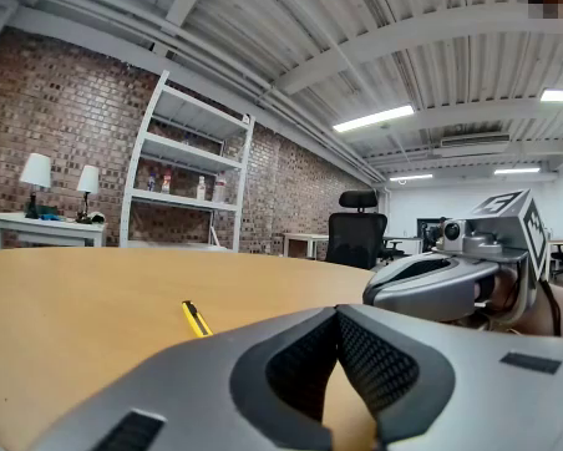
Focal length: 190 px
Q1. For pixel (181, 80) and the yellow knife near (196, 318), whose distance to the camera is larger?
A1. pixel (181, 80)

Q2. For pixel (270, 232) and pixel (278, 52), whose distance to the camera is larger?
A2. pixel (270, 232)

Q3. For pixel (455, 167) and pixel (396, 45), whose distance to the camera is larger?
A3. pixel (455, 167)

Q4. For pixel (303, 194) and pixel (359, 162), whose distance to the camera is larger?
A4. pixel (359, 162)

Q5. In the actual world, pixel (455, 167) is how far from the yellow knife near (196, 318)? In metres, please.
A5. 5.67 m

